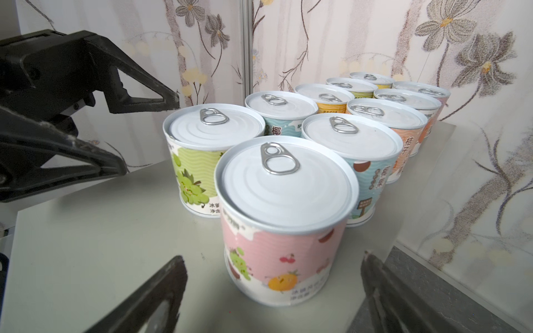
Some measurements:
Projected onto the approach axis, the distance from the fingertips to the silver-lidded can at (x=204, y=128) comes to 75mm.
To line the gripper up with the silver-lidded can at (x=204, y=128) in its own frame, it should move 50mm to the left and 44mm up.
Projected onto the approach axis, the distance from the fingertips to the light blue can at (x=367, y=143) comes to 64mm.
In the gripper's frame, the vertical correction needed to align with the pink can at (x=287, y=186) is 34mm up.
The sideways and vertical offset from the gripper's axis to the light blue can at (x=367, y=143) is 69mm to the right and 36mm up.
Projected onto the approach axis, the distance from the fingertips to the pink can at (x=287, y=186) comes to 17mm.
